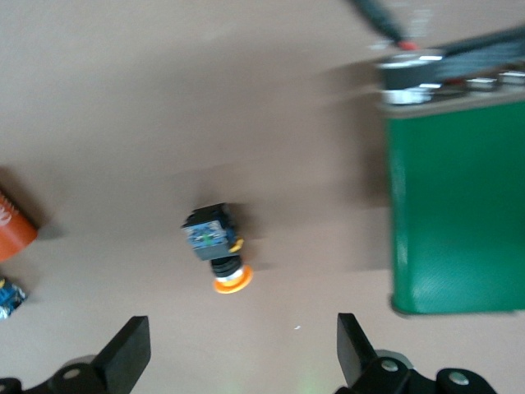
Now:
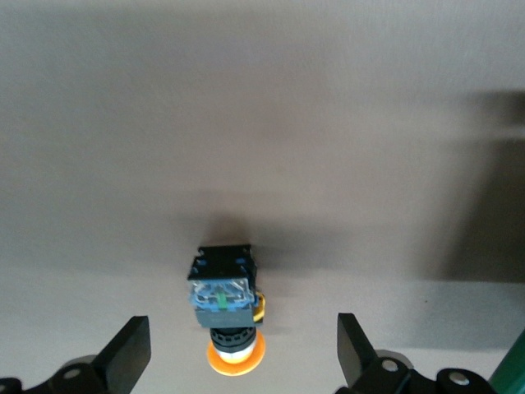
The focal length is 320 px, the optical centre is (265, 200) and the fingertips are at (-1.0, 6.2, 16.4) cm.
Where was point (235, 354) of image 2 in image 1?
[228, 278]
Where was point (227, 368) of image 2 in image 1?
[226, 289]
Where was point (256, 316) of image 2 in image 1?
[233, 248]
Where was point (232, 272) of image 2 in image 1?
[208, 218]
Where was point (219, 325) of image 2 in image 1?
[210, 257]
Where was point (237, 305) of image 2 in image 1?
[217, 240]
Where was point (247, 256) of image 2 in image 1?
[221, 209]
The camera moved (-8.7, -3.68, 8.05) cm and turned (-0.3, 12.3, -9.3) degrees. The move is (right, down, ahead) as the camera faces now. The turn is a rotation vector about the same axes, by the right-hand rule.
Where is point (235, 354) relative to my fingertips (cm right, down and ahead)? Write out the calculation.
In image 1: (228, 278)
Lens distortion: small
Corrected for the turn = (228, 278) rotated by (0.3, -12.3, 9.3) degrees = (143, 267)
Disparity in x = 143 − 235 = -92 px
Pixels from centre = 143 − 265 = -122 px
Depth = (focal length × move right − pixels from centre × move ahead) / disparity = (320 × (-8.7) − (-122) × 8.05) / (-92) = (-2784 − (-982.1)) / (-92) = -1801.9 / (-92) = 19.6 cm
Right of the camera = (x − centre x) × depth / focal length = (235 − 265) × 19.6 / 320 = -1.8 cm
Down from the camera = (y − centre y) × depth / focal length = (354 − 200) × 19.6 / 320 = 9.4 cm
From the fingertips = (right, down, depth) − fingertips = (-1.8, 9.4, 19.6) − (-1.0, 6.2, 16.4) = (-0.8, 3.2, 3.2) cm
Between the fingers? no
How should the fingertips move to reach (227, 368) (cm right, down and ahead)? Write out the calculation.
In image 1: (226, 289)
Lens distortion: small
Corrected for the turn = (226, 289) rotated by (0.3, -12.3, 9.3) degrees = (139, 279)
Disparity in y = 279 − 368 = -89 px
Pixels from centre = 279 − 200 = 79 px
Depth = (focal length × move down − pixels from centre × move ahead) / disparity = (320 × (-3.68) − 79 × 8.05) / (-89) = (-1177.6 − 635.95) / (-89) = -1813.55 / (-89) = 20.4 cm
Right of the camera = (x − centre x) × depth / focal length = (227 − 265) × 20.4 / 320 = -2.4 cm
Down from the camera = (y − centre y) × depth / focal length = (368 − 200) × 20.4 / 320 = 10.7 cm
From the fingertips = (right, down, depth) − fingertips = (-2.4, 10.7, 20.4) − (-1.0, 6.2, 16.4) = (-1.4, 4.5, 4.0) cm
Between the fingers? no
